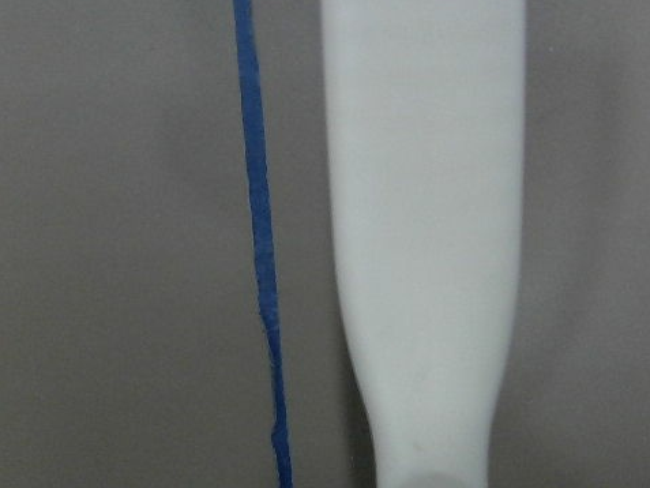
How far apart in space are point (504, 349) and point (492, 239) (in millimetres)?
23

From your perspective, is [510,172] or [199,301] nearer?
[510,172]

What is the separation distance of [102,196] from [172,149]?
4.2 centimetres

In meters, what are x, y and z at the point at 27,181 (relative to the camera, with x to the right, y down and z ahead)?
(-0.145, -0.031, 0.319)

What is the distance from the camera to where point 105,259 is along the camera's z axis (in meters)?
0.321

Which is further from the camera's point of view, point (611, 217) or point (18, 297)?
point (18, 297)

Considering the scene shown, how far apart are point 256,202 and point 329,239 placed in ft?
0.128

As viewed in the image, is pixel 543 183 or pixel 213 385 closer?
pixel 543 183

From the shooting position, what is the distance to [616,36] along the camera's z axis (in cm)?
27.2

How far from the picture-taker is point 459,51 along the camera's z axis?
0.371ft

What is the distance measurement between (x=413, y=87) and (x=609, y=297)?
0.719 ft

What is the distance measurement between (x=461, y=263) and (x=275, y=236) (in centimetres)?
19.5

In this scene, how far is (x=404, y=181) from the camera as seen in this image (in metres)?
0.118

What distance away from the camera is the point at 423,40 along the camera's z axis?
0.113m

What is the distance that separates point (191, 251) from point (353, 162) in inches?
8.16

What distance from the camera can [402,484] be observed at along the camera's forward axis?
127mm

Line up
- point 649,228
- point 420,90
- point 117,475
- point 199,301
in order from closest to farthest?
point 420,90 < point 649,228 < point 199,301 < point 117,475

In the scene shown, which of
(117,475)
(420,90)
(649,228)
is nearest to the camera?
(420,90)

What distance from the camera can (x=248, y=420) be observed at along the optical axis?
12.76 inches

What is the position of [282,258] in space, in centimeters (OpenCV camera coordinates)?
(-2.0, 0.7, 30.8)

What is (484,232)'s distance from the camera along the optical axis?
11.9 cm

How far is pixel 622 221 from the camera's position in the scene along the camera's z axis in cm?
28.5

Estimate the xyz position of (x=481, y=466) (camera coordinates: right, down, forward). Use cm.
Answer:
(3.2, 4.5, 12.7)
